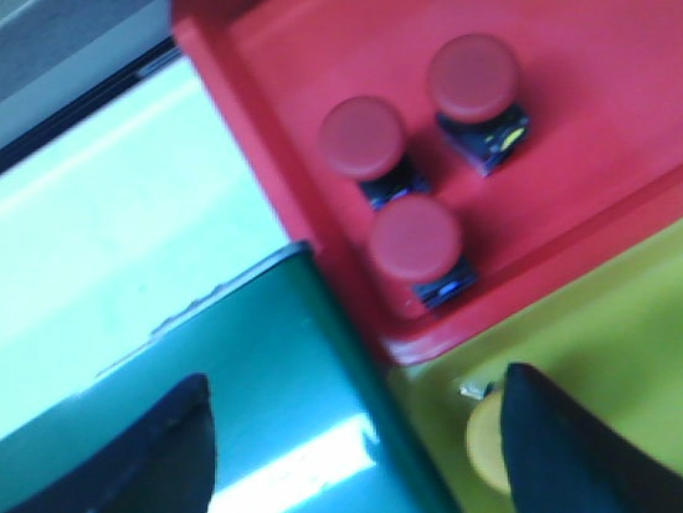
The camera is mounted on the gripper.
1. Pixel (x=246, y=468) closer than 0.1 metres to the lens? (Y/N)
N.
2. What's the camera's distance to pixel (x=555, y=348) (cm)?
~29.4 centimetres.
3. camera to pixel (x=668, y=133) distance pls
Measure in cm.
~29.6 centimetres.
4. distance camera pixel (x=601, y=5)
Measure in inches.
~12.5 inches.
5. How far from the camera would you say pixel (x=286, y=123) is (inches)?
~13.8 inches.
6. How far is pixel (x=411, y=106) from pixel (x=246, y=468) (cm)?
~20.2 centimetres.
